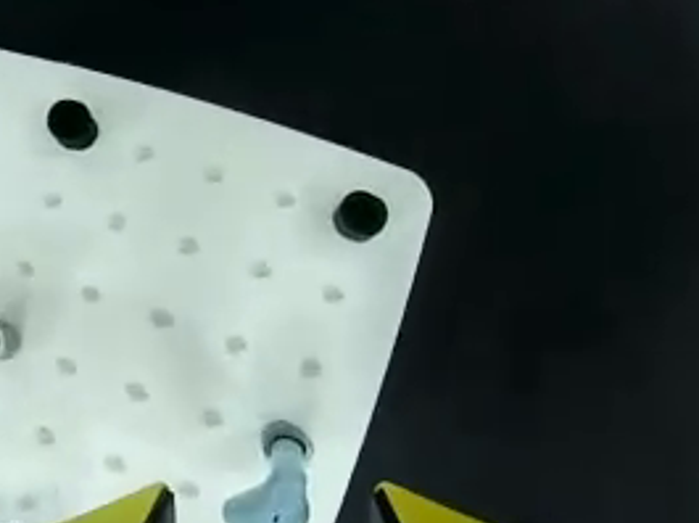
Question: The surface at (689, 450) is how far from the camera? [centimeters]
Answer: 17.3cm or so.

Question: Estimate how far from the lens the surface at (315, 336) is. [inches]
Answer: 5.7in, roughly.

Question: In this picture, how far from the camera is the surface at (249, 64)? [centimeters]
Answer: 15.8cm.

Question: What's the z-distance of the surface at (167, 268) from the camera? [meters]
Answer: Around 0.140m.

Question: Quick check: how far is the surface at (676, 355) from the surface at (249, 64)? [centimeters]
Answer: Straight line: 17.5cm.

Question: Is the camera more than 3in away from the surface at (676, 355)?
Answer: yep

